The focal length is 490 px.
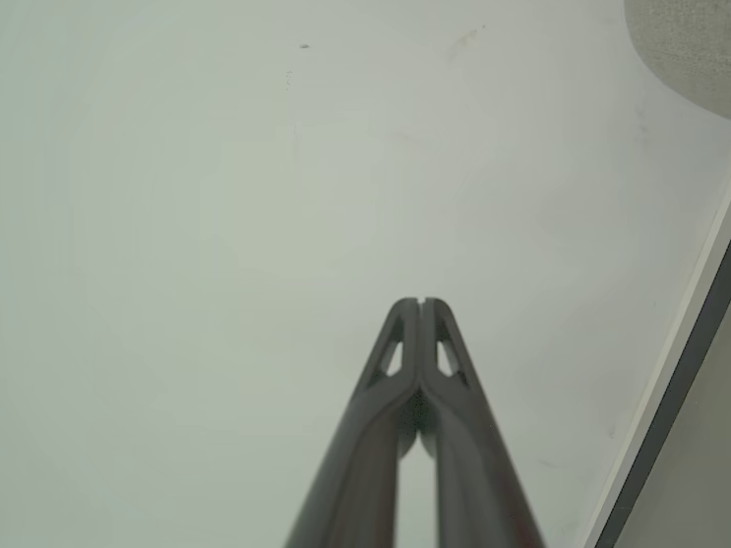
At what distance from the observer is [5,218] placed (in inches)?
24.45

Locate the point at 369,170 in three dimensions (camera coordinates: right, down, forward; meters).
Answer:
(0.003, -0.120, 0.563)

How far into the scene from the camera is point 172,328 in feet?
2.22

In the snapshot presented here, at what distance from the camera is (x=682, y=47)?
0.26m

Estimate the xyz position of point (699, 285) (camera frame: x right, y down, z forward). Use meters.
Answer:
(0.444, 0.015, 0.590)

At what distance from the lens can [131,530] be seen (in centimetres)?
86.9

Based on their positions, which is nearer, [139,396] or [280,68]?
[280,68]

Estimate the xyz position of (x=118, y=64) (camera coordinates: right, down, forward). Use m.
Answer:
(-0.259, -0.220, 0.534)

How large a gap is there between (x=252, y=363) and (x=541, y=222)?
0.44 m

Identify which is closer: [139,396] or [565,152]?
[565,152]

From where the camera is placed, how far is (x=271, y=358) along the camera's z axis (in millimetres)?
689

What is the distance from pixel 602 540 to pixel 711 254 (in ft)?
1.85

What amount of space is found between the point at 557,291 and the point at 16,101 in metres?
0.67

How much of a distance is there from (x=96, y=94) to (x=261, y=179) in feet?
0.62

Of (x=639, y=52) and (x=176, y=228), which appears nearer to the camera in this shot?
(x=639, y=52)

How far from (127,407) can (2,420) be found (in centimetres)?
19.7

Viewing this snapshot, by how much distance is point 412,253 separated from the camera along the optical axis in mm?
605

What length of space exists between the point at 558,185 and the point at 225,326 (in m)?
0.47

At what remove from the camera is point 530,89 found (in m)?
0.51

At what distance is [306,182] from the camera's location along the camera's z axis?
1.890 ft

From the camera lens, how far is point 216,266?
63.3 cm

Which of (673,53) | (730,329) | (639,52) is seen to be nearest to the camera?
(673,53)

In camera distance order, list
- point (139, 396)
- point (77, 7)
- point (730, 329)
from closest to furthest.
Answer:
1. point (77, 7)
2. point (730, 329)
3. point (139, 396)
